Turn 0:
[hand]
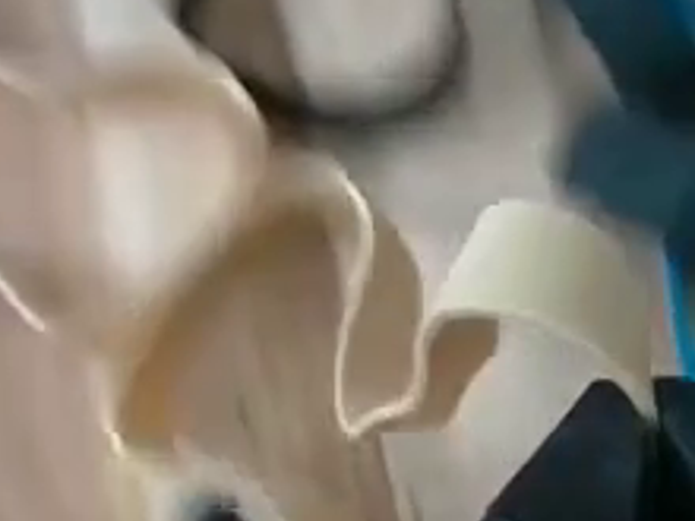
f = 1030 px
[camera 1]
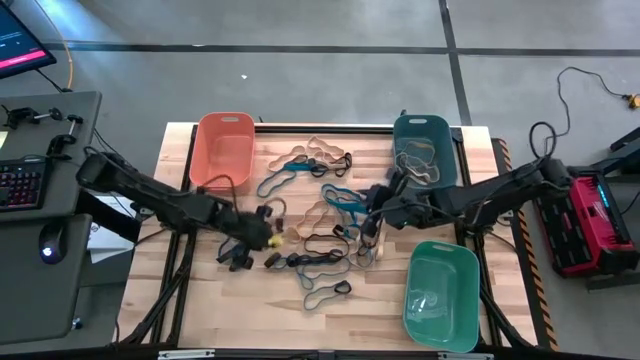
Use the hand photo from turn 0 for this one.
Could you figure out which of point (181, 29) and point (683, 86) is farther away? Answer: point (181, 29)
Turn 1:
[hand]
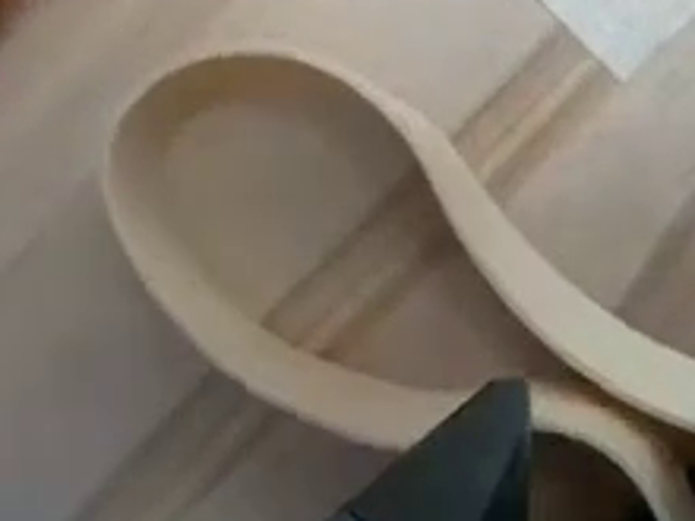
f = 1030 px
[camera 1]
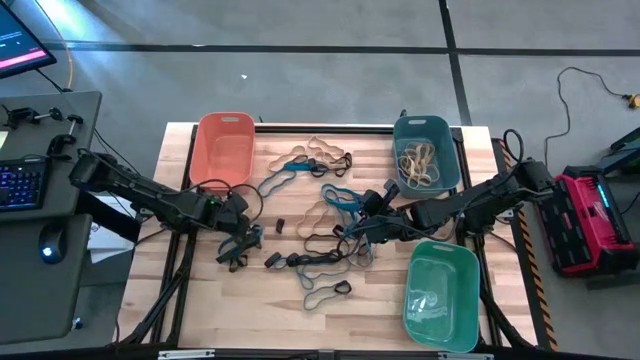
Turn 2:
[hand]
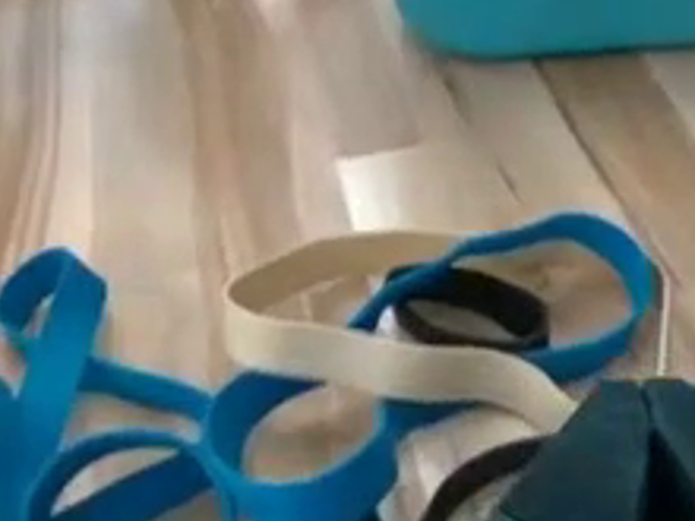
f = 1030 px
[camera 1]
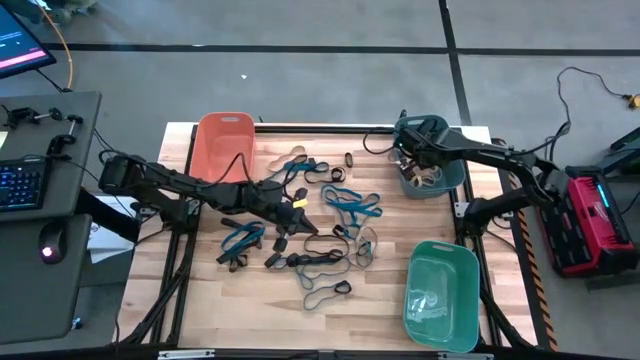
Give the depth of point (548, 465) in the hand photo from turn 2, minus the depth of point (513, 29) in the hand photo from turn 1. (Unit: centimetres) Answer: -5
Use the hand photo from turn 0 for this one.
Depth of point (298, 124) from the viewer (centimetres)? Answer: 21
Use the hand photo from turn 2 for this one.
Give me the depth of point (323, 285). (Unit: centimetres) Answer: 33
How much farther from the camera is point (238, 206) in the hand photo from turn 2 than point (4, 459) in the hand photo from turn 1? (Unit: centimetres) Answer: 24
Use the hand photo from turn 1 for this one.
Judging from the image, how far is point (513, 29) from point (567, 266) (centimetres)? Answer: 3
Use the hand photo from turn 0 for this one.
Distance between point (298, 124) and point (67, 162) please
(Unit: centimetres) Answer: 5
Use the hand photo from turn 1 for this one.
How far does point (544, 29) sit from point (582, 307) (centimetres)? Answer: 4
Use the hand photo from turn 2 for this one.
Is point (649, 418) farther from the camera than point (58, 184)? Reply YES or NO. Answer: NO
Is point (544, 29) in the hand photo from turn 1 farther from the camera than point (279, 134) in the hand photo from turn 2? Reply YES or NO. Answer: NO
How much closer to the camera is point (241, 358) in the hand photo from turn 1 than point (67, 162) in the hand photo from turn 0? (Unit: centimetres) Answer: 9
